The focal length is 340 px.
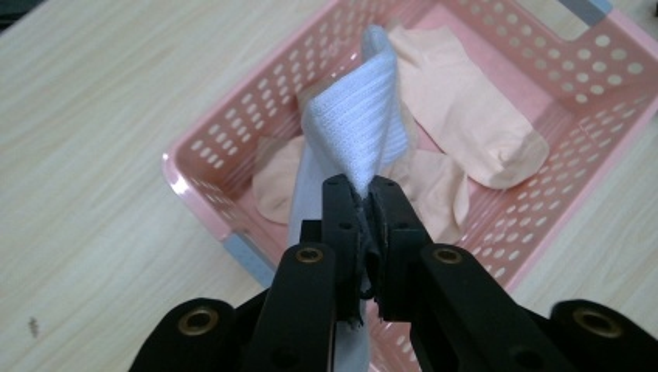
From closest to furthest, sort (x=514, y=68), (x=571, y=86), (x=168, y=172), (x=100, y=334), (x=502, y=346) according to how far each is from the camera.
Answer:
(x=502, y=346) → (x=168, y=172) → (x=100, y=334) → (x=571, y=86) → (x=514, y=68)

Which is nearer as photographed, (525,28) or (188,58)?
(525,28)

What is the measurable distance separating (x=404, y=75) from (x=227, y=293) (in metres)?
0.244

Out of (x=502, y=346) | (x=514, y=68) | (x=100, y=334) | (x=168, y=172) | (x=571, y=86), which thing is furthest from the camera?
(x=514, y=68)

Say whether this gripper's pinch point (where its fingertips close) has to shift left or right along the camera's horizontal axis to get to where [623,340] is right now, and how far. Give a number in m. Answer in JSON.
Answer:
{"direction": "right", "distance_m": 0.038}

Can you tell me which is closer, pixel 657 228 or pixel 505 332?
pixel 505 332

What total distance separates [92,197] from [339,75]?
0.777 ft

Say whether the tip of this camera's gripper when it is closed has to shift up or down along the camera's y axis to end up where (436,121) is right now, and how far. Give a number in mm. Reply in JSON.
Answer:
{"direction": "up", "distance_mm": 65}

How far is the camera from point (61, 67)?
0.301 meters

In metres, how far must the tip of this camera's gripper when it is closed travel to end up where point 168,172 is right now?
0.142

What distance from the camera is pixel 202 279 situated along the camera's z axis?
275mm

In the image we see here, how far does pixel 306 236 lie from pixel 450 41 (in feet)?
0.967

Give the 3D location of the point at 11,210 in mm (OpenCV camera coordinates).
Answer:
(-264, 20, 279)

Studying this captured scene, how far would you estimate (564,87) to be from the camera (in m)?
0.295

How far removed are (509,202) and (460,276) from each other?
25.3 cm

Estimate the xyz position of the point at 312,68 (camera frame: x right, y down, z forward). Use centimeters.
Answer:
(-1.3, -9.7, 27.7)

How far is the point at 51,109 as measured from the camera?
0.966 feet

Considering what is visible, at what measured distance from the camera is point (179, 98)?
301 millimetres

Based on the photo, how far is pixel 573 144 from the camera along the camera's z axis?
0.270 meters

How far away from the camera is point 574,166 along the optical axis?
24.1cm

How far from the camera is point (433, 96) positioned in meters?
0.305

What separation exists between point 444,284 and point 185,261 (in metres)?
0.260

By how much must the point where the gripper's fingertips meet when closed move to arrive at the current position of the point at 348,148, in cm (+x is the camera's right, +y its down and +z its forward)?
(-0.3, -2.1, 0.2)

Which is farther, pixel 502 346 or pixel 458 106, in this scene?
pixel 458 106

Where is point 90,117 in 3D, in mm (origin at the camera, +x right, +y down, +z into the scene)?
(-210, -61, 295)

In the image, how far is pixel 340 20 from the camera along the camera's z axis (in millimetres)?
256

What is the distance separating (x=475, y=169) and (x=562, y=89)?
108mm
